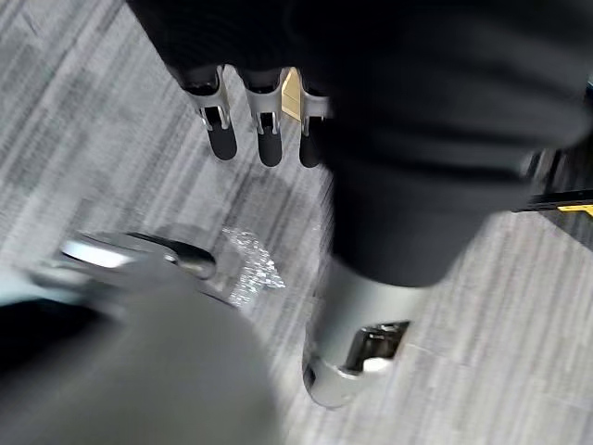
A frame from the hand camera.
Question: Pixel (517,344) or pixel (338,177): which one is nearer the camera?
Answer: Pixel (338,177).

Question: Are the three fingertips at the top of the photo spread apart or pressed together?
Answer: They are spread apart, with gaps between them.

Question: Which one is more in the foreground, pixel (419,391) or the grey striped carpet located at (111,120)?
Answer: The grey striped carpet located at (111,120) is closer to the camera.

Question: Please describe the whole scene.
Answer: The view looks down at a grey, streaky floor, with black and silver robotic fingers reaching in from the top. A large blurry grey shape fills the lower left, and a shiny, crinkled transparent piece lies on the floor near the middle. At the right edge there is something dark with a bit of yellow on it.

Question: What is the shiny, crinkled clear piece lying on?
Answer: It is lying on the grey streaked floor.

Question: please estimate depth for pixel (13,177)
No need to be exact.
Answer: Approximately 21 inches.

